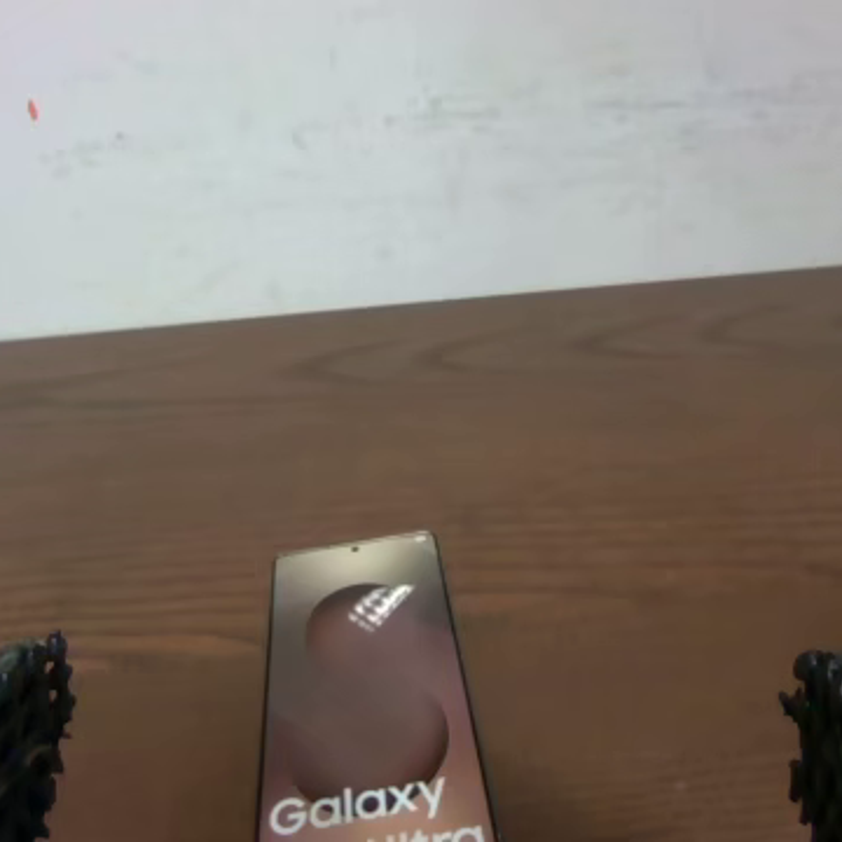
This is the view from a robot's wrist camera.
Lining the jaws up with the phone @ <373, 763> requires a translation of 2.6 cm to the left and 15.1 cm down.
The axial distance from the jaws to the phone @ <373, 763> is 11.4 cm.
